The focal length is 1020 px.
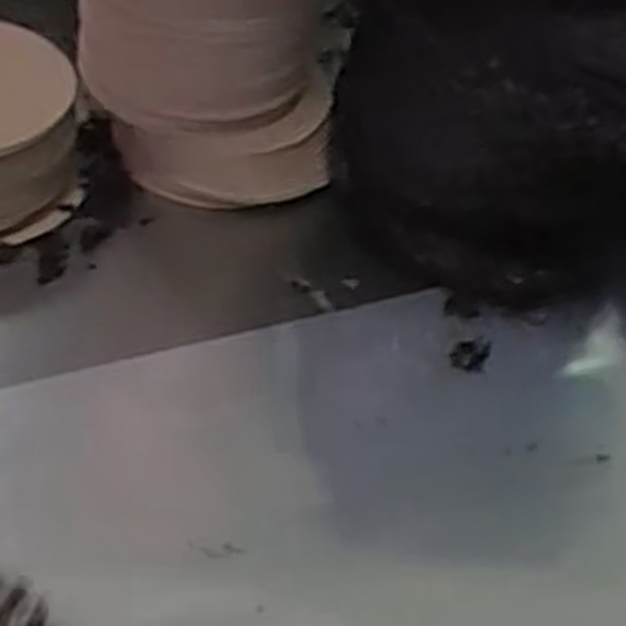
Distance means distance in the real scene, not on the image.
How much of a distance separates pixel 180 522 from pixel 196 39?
0.956 feet

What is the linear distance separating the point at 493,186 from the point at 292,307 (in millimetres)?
149

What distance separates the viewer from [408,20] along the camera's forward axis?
24.32 inches

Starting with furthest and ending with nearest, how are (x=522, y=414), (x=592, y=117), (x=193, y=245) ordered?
1. (x=193, y=245)
2. (x=522, y=414)
3. (x=592, y=117)

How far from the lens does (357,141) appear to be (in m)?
0.65

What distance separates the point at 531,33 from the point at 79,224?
0.32 meters

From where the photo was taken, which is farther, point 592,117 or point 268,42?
point 268,42

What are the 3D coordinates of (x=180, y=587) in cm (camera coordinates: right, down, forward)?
(-6.8, 14.1, 51.4)

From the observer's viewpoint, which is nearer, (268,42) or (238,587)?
(238,587)

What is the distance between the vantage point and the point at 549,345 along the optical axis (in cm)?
66.1

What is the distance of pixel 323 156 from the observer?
2.342ft

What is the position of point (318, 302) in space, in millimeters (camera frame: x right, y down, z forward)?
(4, -7, 667)

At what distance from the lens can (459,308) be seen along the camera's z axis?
0.67 m

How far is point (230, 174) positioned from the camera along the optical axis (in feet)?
2.28

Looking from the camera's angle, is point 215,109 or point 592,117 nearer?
point 592,117

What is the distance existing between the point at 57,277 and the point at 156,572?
230 millimetres

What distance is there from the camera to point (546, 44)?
53.3 centimetres

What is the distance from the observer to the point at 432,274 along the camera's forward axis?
0.68 m

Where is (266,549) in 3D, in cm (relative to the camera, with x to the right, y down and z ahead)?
(-2.5, 12.6, 53.5)

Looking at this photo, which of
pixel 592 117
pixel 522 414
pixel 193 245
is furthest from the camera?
pixel 193 245

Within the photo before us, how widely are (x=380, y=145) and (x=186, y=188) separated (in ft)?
0.49

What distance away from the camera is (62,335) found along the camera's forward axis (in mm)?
636

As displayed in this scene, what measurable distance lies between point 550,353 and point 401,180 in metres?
0.15
